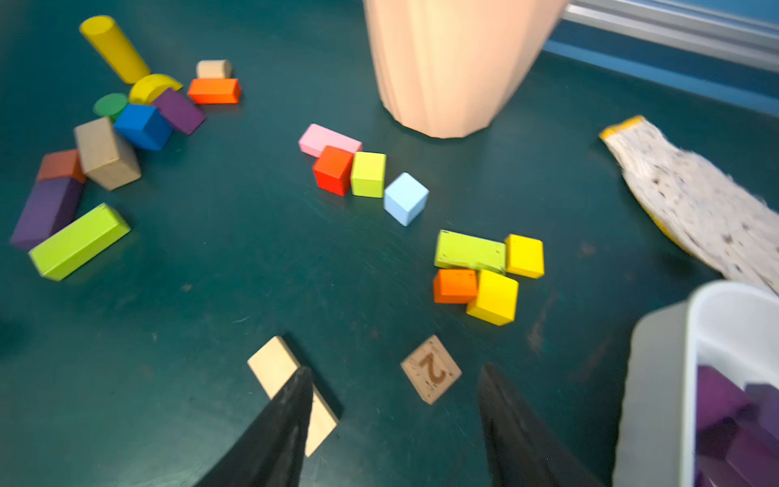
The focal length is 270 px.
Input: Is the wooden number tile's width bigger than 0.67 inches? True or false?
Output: true
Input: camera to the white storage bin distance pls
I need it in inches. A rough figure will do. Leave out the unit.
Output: 7
